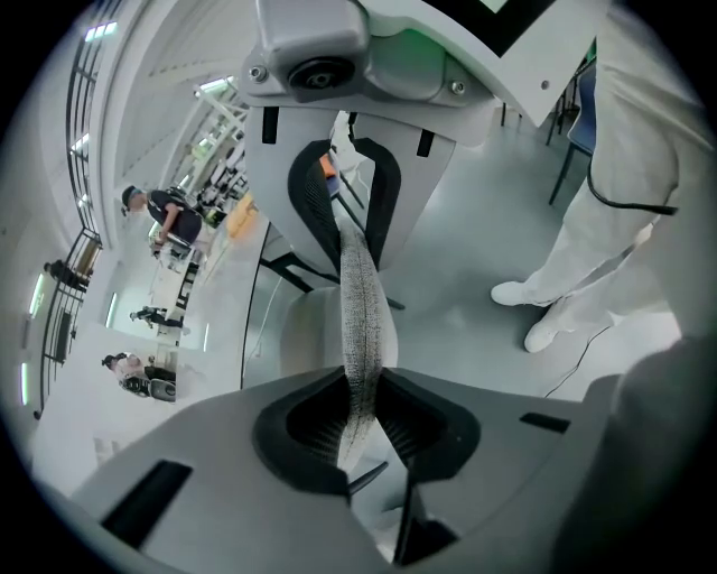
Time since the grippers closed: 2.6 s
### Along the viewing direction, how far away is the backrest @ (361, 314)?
8.7 centimeters

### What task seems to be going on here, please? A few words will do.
Gripping a long, soft-looking grey item

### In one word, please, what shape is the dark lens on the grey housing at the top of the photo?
Round

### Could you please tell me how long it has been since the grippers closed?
2.6 seconds

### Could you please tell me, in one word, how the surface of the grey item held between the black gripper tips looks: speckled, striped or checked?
Speckled

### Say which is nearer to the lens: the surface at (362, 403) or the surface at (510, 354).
The surface at (362, 403)

